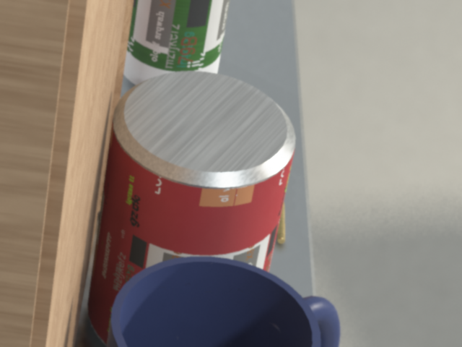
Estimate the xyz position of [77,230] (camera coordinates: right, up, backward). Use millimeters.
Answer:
(-50, -18, -638)

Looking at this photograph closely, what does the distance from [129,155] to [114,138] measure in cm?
1.4

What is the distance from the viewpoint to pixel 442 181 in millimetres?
2355

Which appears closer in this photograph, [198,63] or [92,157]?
[92,157]

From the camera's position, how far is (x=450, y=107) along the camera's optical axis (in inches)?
97.52

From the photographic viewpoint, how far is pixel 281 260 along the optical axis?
89.4 cm

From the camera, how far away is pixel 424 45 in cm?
257.8

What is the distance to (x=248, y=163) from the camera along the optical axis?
76.7 cm

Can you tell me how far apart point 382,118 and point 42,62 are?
6.535ft

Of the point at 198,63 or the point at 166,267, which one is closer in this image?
the point at 166,267

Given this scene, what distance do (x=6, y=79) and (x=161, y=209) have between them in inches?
12.21

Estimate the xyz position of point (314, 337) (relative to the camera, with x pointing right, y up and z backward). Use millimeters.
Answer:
(29, -57, -689)

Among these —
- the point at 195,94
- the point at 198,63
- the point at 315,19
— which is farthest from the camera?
the point at 315,19

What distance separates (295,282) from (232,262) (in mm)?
174

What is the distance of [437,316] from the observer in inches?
85.23

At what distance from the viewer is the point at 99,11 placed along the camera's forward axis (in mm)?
541

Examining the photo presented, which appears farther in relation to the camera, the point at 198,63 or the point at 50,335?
the point at 198,63

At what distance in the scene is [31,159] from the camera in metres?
0.477

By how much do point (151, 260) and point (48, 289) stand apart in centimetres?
28.0

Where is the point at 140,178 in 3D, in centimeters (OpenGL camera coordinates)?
(-3.5, -0.2, -76.8)

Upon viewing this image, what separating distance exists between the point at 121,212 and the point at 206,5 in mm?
193

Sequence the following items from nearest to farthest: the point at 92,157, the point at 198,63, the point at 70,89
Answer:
the point at 70,89 → the point at 92,157 → the point at 198,63

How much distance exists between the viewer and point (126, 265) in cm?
79.6
